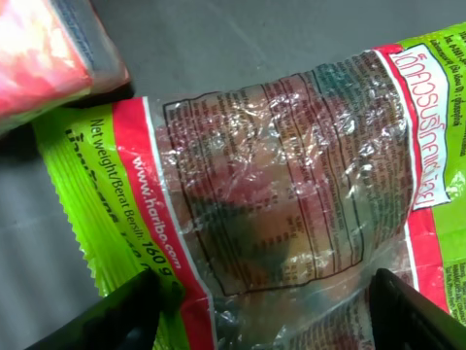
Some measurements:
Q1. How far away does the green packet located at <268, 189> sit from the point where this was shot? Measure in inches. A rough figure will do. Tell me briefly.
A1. The distance from the camera to the green packet located at <268, 189> is 3 in.

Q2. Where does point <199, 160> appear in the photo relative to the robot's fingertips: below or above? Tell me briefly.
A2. Point <199, 160> appears above the robot's fingertips in the photo.

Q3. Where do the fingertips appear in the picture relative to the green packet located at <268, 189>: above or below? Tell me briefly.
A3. The fingertips appear below the green packet located at <268, 189> in the picture.

